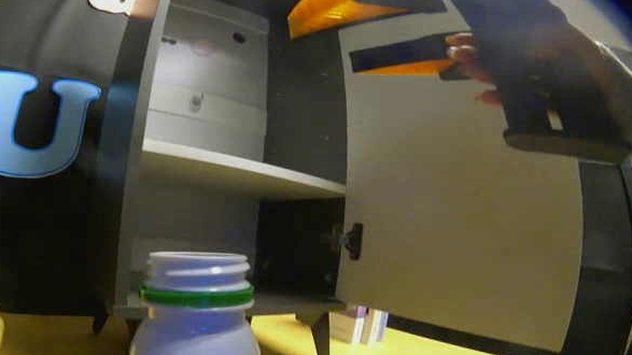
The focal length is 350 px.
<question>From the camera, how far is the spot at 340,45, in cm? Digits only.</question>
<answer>65.3</answer>
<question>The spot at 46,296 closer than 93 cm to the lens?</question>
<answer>Yes.</answer>
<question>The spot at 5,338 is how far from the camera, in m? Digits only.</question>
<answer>0.320</answer>
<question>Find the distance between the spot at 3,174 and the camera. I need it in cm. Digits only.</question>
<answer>50.1</answer>
